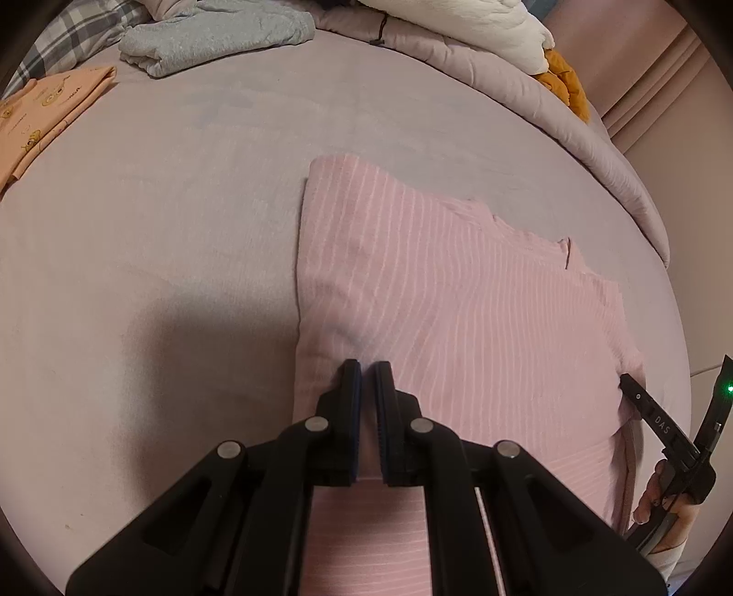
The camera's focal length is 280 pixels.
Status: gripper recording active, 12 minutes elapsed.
What is the distance between the camera and the spot at (608,269)? Answer in a sentence.
From the viewpoint of this photo, the spot at (608,269) is 27 cm away.
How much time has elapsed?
12 minutes
depth from camera for the spot at (363,136)
Answer in a sentence.
The spot at (363,136) sits 19 cm from the camera.
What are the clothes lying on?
A bed with a plain, pale sheet
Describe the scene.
A pink striped garment is spread out in front of a black gripper, with a second gripper held by a hand at the right. Other fabric items, including folded grey and orange ones and a fluffy white one, lie toward the top and left edges.
How far off is the pink shirt at (459,322) from whoever took this picture? Answer in a sentence.
As far as I can tell, the pink shirt at (459,322) is 14 cm from the camera.
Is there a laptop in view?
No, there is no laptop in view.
